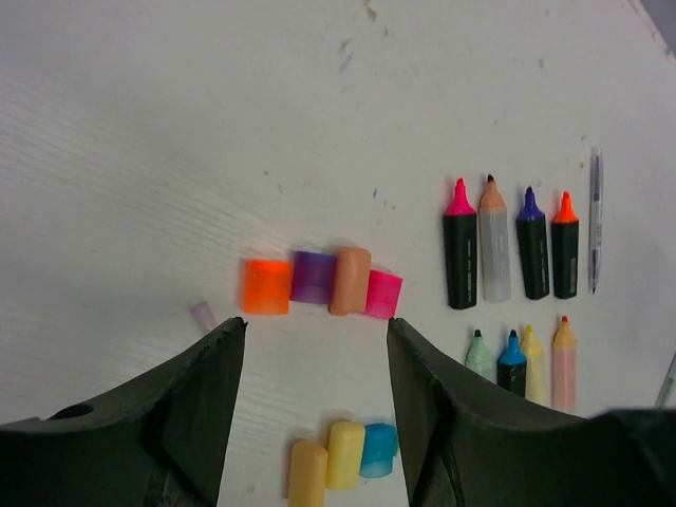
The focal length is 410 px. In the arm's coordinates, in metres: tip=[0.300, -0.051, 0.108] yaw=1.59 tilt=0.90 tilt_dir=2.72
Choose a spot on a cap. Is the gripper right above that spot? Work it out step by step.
Cap: at (268, 277)
Spot straight below the gripper: (246, 291)
Error right in the image ≈ 0.011 m
Error up in the image ≈ 0.009 m
Image right, in the arm's axes = (cos(yaw), sin(yaw)) = (cos(1.59), sin(1.59)) = (-0.019, 1.000)
Image up, in the arm's axes = (-sin(yaw), cos(yaw)) = (-1.000, -0.019)
Move = error right × image right + error up × image up = 0.011 × (-0.019, 1.000) + 0.009 × (-1.000, -0.019) = (-0.009, 0.011) m
New position = tip + move = (0.300, -0.051) + (-0.009, 0.011) = (0.291, -0.040) m
Distance to move = √((-0.009)² + 0.011²) = 0.014 m
Lined up (within 0.02 m)? 0.014 < 0.02, so yes
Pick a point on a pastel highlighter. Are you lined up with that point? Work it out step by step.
Pastel highlighter: at (353, 261)
Spot straight below the gripper: (246, 291)
Error right in the image ≈ 0.064 m
Error up in the image ≈ 0.017 m
Image right, in the arm's axes = (cos(yaw), sin(yaw)) = (cos(1.59), sin(1.59)) = (-0.019, 1.000)
Image up, in the arm's axes = (-sin(yaw), cos(yaw)) = (-1.000, -0.019)
Move = error right × image right + error up × image up = 0.064 × (-0.019, 1.000) + 0.017 × (-1.000, -0.019) = (-0.018, 0.064) m
New position = tip + move = (0.300, -0.051) + (-0.018, 0.064) = (0.282, 0.013) m
Distance to move = √((-0.018)² + 0.064²) = 0.066 m
Lined up (within 0.02 m)? 0.066 ≥ 0.02, so no
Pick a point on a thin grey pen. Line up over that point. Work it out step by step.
Thin grey pen: at (597, 161)
Spot straight below the gripper: (246, 291)
Error right in the image ≈ 0.362 m
Error up in the image ≈ 0.110 m
Image right, in the arm's axes = (cos(yaw), sin(yaw)) = (cos(1.59), sin(1.59)) = (-0.019, 1.000)
Image up, in the arm's axes = (-sin(yaw), cos(yaw)) = (-1.000, -0.019)
Move = error right × image right + error up × image up = 0.362 × (-0.019, 1.000) + 0.110 × (-1.000, -0.019) = (-0.117, 0.360) m
New position = tip + move = (0.300, -0.051) + (-0.117, 0.360) = (0.183, 0.309) m
Distance to move = √((-0.117)² + 0.360²) = 0.379 m
Already lined up (within 0.02 m)? 0.379 ≥ 0.02, so no
